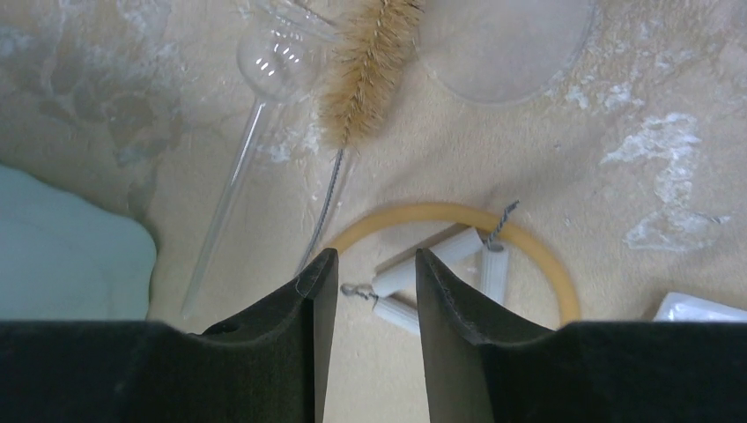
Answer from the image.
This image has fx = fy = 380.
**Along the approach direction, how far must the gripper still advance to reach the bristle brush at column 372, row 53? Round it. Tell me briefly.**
Close to 6 centimetres.

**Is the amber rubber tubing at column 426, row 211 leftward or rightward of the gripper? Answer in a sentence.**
For the amber rubber tubing at column 426, row 211, it's right.

